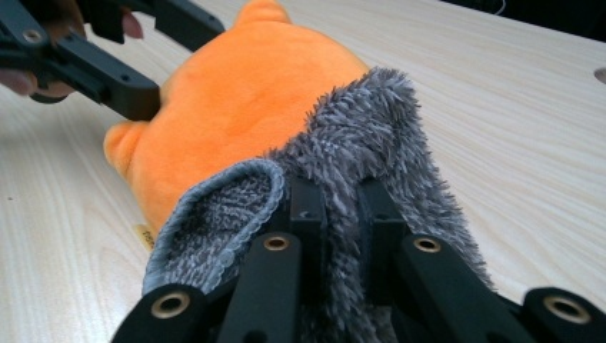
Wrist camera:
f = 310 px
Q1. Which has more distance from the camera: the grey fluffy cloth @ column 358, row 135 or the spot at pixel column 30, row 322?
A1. The spot at pixel column 30, row 322 is the farther one.

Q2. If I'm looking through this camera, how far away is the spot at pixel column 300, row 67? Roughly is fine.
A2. Roughly 13 centimetres from the viewpoint.

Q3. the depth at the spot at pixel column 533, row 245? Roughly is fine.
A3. About 18 centimetres.

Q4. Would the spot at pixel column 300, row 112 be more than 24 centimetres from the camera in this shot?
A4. Nope

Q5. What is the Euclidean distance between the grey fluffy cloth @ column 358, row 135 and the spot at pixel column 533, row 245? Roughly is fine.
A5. It's about 16 centimetres.

